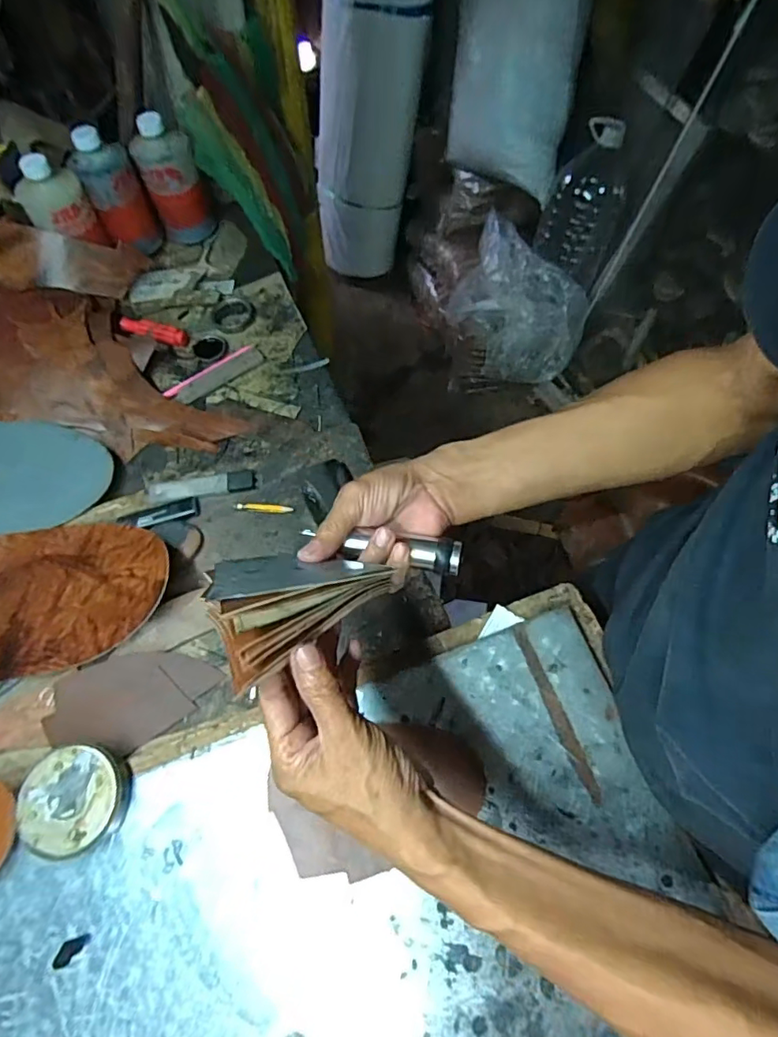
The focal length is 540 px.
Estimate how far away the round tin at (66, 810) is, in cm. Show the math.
Edge pixels: (72, 745), (72, 858)
Real size across the view ≈ 8.8 cm
Size in the image = 858 - 745 = 113 px
Distance from the camera = focal length · real size / size in the image = 540 · 8.8 / 113 = 42.1 cm
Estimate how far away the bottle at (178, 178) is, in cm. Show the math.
Edge pixels: (143, 111), (203, 243)
Real size across the view ≈ 19.7 cm
Size in the image = √((203 - 143)² + (243 - 111)²) = 145 px
Distance from the camera = focal length · real size / size in the image = 540 · 19.7 / 145 = 73.4 cm
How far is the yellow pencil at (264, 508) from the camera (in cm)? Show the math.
Edge pixels: (236, 505), (293, 510)
Real size across the view ≈ 6.0 cm
Size in the image = √((293 - 236)² + (510 - 505)²) = 57 px
Distance from the camera = focal length · real size / size in the image = 540 · 6.0 / 57 = 56.8 cm
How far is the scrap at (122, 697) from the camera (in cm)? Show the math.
Edge pixels: (49, 745), (220, 670)
Real size across the view ≈ 16.6 cm
Size in the image = √((220 - 49)² + (745 - 670)²) = 187 px
Distance from the camera = focal length · real size / size in the image = 540 · 16.6 / 187 = 47.9 cm
